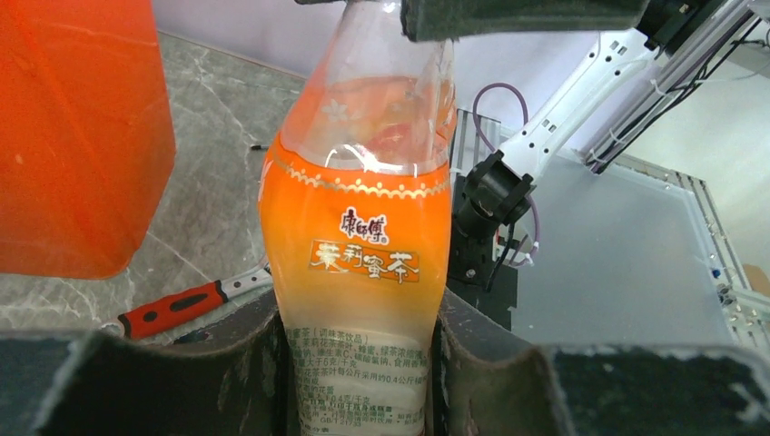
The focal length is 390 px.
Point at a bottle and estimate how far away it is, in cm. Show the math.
Position in the image: (357, 193)
Edges: (260, 213), (450, 222)
Span in the image = √((450 - 260)² + (222 - 213)²) = 190 px
True span ≈ 4.3 cm
Distance = focal length × true span / span in the image = 390 × 4.3 / 190 = 8.8 cm
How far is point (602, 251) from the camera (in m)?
0.666
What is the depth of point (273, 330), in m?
0.081
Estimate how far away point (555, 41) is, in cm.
65.0
